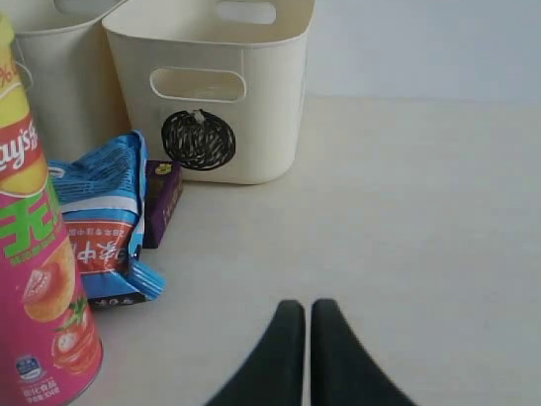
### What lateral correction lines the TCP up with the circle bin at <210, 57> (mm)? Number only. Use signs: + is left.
79

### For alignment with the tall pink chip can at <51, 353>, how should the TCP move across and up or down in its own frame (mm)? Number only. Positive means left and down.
135, 91

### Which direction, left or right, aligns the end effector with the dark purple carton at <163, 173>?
left

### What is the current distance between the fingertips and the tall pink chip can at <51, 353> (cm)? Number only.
19.9

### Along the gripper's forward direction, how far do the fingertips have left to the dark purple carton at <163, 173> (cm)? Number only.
31.3

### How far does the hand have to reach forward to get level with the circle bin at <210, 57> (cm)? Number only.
30.4

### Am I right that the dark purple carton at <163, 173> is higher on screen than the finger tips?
yes

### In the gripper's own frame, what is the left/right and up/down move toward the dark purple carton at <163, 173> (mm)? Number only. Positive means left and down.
129, 54

